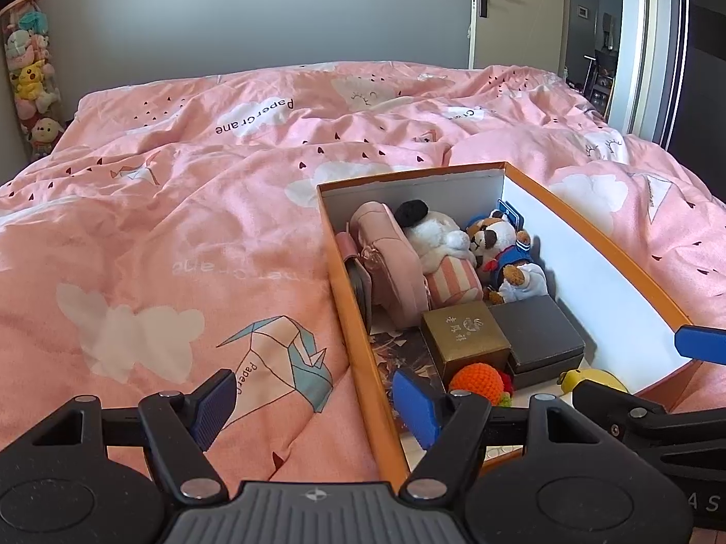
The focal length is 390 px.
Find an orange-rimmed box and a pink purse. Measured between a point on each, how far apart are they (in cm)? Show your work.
Orange-rimmed box: at (627, 321), depth ≈ 23.0 cm
Pink purse: at (389, 258), depth ≈ 31.3 cm
Gap across the image ≈ 19.3 cm
Depth gap = 31.3 − 23.0 = 8.3 cm
Total distance = √(gap across the image² + depth gap²) = √(19.3² + 8.3²) = 21.0 cm
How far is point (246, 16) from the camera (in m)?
1.597
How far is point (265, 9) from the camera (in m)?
1.589
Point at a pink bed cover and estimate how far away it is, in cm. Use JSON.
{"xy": [157, 253], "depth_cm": 40.3}
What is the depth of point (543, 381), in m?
0.274
